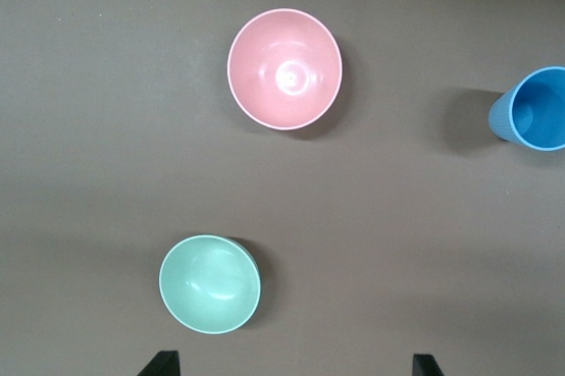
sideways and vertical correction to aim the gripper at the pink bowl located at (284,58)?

The offset is 0.038 metres left and 0.221 metres up.

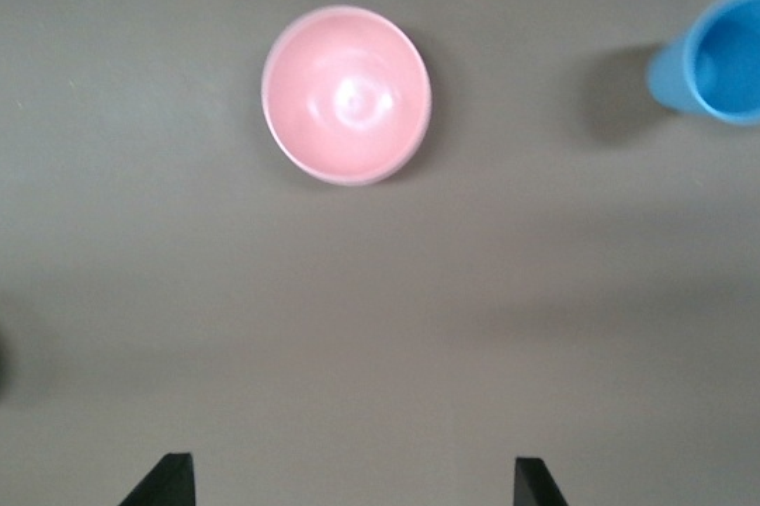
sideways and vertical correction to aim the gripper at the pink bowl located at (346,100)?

The offset is 0.029 metres left and 0.172 metres up.

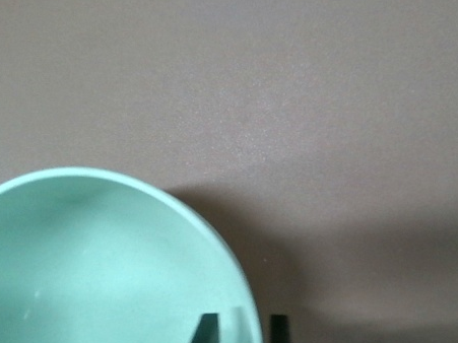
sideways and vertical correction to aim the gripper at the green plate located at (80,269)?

The offset is 0.080 metres left and 0.022 metres up.

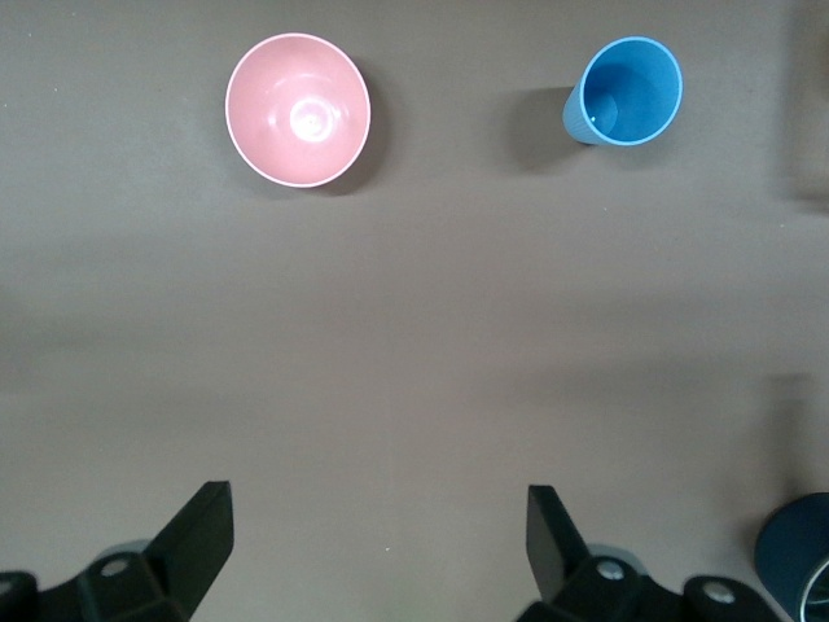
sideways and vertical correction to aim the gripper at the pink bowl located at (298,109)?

The offset is 0.106 metres left and 0.224 metres up.

